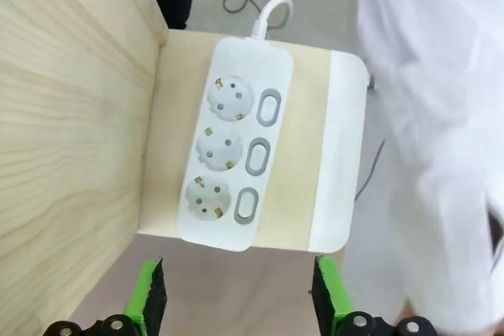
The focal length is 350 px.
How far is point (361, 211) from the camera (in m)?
1.332
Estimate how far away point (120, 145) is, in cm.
23.2
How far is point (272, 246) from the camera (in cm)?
33.4
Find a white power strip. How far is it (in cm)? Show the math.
Position in the image: (243, 104)
Opposite edges: (210, 245), (258, 38)
Size in the image = √((258 - 210)² + (245 - 38)²) = 212 px
Actual size ≈ 18.2 cm
Depth = focal length · actual size / size in the image = 350 · 18.2 / 212 = 30.0 cm
